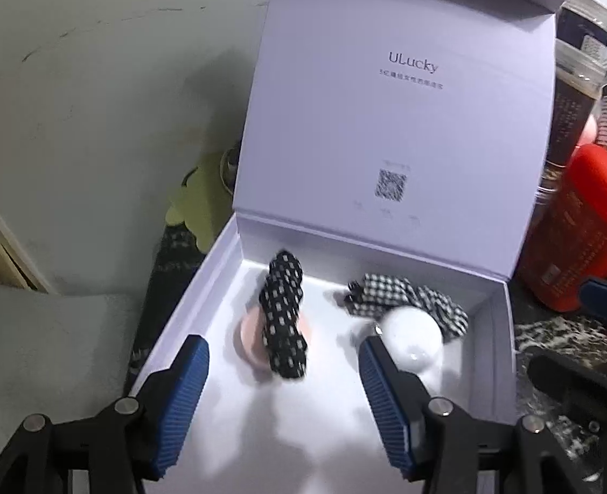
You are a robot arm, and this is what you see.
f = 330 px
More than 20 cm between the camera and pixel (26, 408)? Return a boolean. True
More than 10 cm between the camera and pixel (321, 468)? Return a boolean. True
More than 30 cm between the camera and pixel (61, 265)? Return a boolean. True
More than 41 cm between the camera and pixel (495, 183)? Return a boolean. False
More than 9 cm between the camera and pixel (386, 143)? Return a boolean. True
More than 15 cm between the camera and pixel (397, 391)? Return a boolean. False
